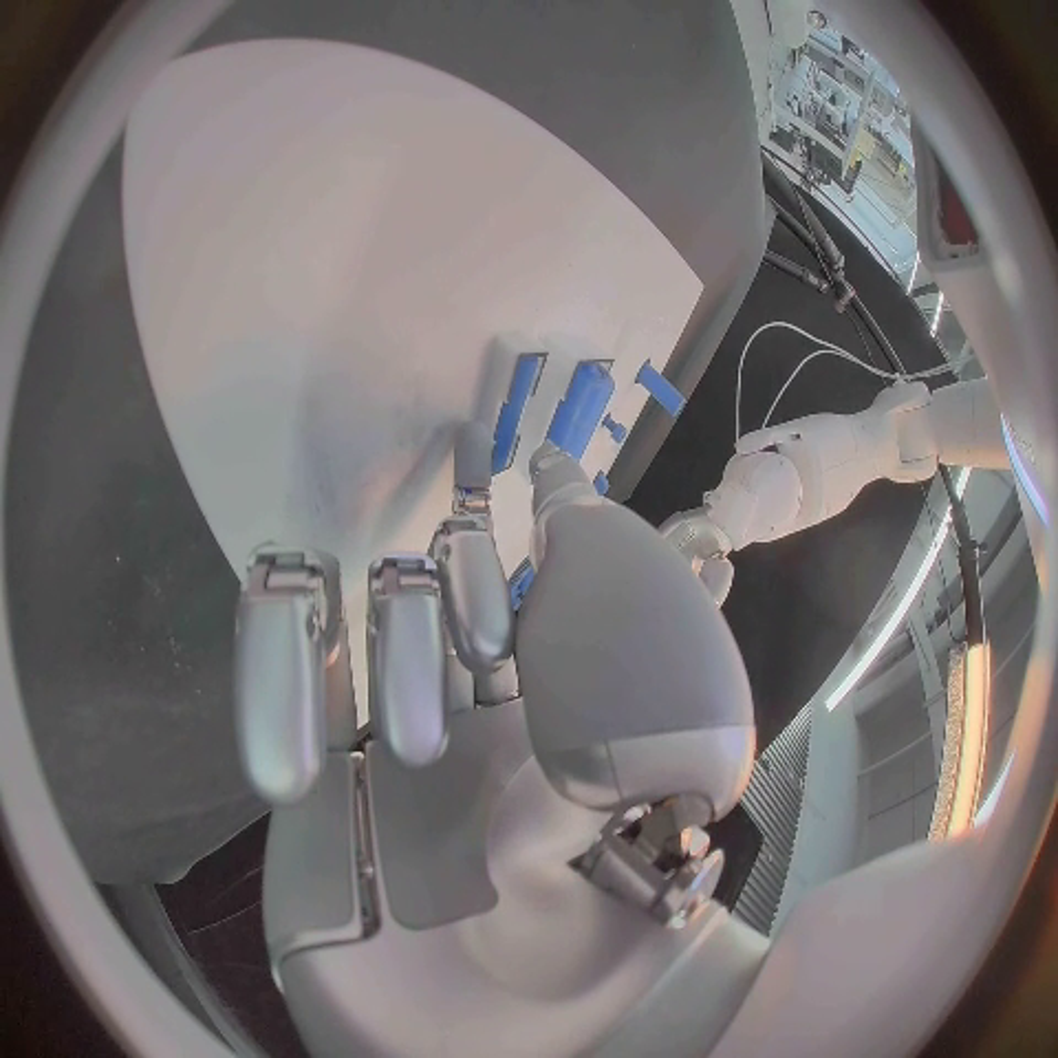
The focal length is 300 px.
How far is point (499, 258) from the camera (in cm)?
8.7
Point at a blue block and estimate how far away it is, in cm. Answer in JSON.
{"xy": [578, 413], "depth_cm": 14.1}
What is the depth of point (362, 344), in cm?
7.3
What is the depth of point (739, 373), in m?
0.504
